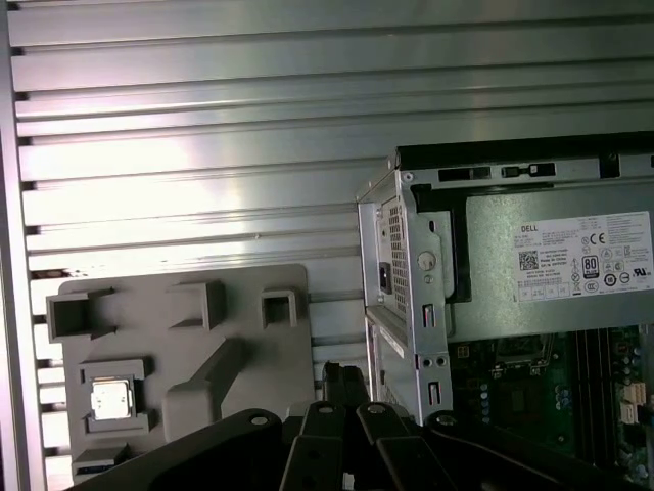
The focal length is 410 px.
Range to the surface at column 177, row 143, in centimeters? 36.3 cm
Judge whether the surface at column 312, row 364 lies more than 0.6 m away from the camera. no
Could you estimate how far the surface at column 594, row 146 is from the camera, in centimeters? 20.4 cm
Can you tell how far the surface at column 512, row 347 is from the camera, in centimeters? 35.2 cm
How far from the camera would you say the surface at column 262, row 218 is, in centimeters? 36.6 cm
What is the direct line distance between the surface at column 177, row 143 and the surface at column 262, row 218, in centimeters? 10.2 cm
